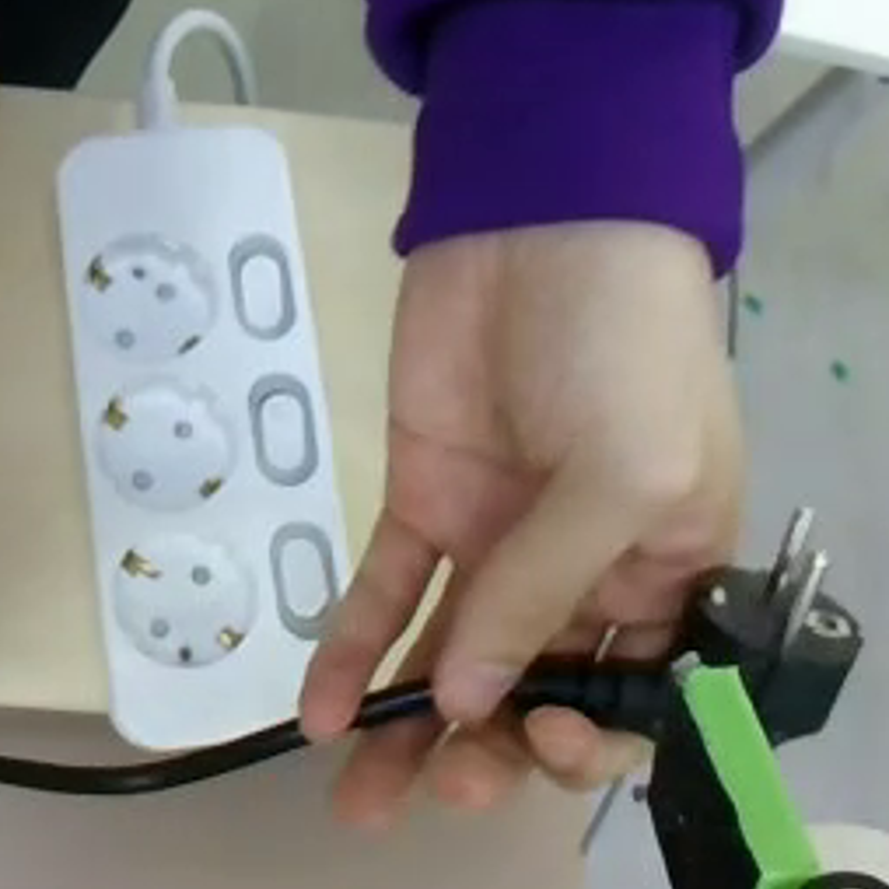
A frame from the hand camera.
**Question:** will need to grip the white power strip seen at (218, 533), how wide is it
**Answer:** 6.6 cm

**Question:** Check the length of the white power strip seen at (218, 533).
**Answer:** 17.5 cm

